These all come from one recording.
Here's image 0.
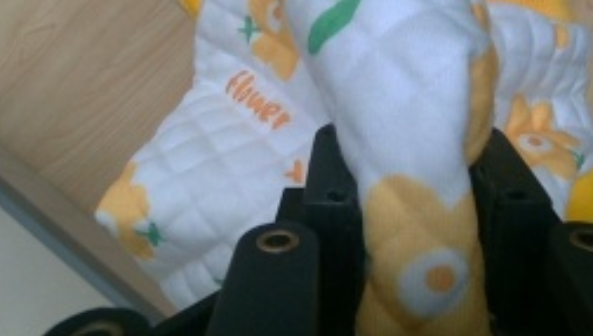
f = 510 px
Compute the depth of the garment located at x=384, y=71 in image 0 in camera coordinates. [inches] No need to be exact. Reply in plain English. Along the camera's viewing axis, the garment located at x=384, y=71 in image 0 is 3 in out.
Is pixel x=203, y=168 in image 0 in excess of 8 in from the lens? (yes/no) no
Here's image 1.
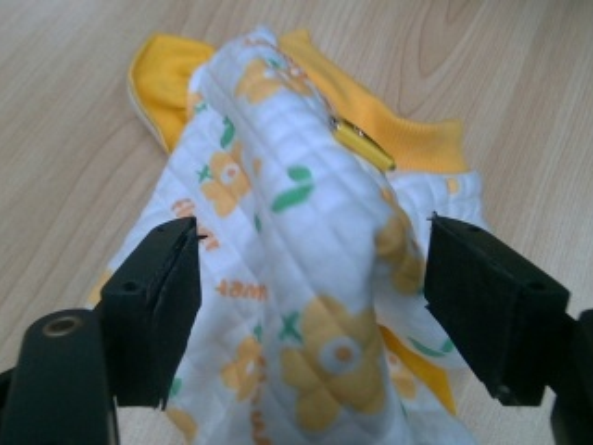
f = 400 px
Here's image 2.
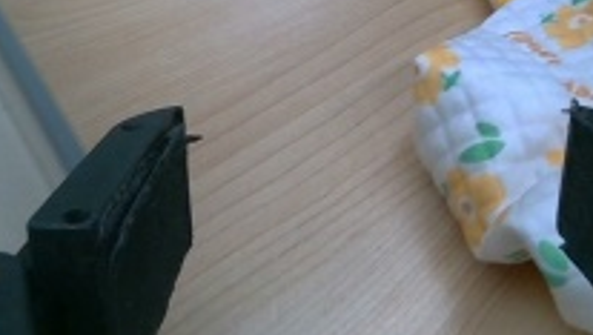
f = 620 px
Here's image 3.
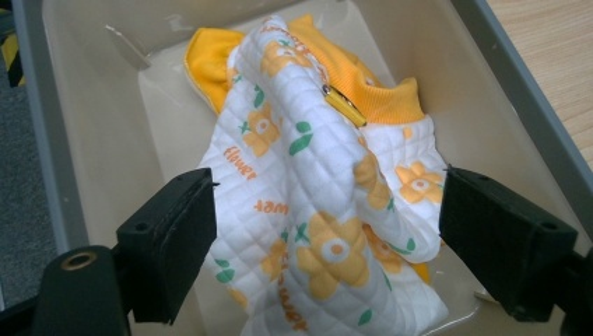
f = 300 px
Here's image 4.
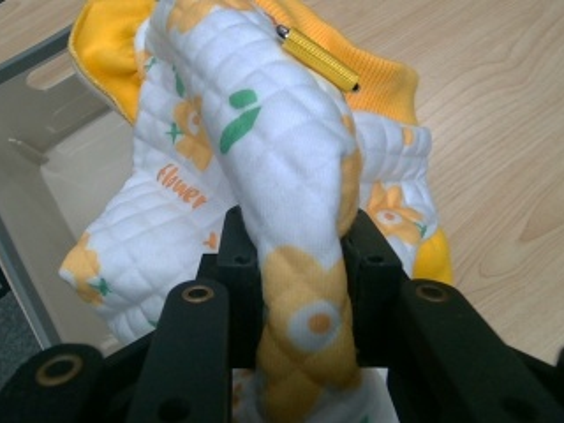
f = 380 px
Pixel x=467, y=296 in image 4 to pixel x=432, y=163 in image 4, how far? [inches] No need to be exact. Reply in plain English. The direct distance between pixel x=467, y=296 in image 4 and pixel x=432, y=163 in image 4 works out to 4 in.
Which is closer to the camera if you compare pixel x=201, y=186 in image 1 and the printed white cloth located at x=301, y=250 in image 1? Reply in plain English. Measured from the camera, the closer of pixel x=201, y=186 in image 1 and the printed white cloth located at x=301, y=250 in image 1 is the printed white cloth located at x=301, y=250 in image 1.
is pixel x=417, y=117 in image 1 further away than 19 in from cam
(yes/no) no
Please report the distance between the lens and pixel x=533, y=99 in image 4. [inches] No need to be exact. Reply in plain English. The camera depth at pixel x=533, y=99 in image 4 is 13 in.
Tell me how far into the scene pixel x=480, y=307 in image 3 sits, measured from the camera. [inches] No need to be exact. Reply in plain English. Pixel x=480, y=307 in image 3 is at a depth of 7 in.
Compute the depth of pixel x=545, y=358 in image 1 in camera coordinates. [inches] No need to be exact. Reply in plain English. The distance between the camera and pixel x=545, y=358 in image 1 comes out to 3 in.
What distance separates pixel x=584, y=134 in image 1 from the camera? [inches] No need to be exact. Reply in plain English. The camera sees pixel x=584, y=134 in image 1 at a depth of 8 in.
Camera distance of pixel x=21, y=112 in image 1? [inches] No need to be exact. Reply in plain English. The depth of pixel x=21, y=112 in image 1 is 8 in.
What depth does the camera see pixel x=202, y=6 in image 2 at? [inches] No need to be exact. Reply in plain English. Pixel x=202, y=6 in image 2 lies at roughly 11 in from the camera.
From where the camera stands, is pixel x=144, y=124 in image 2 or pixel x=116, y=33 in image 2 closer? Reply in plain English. Comparing how far pixel x=144, y=124 in image 2 and pixel x=116, y=33 in image 2 are from the camera, the nearer is pixel x=144, y=124 in image 2.
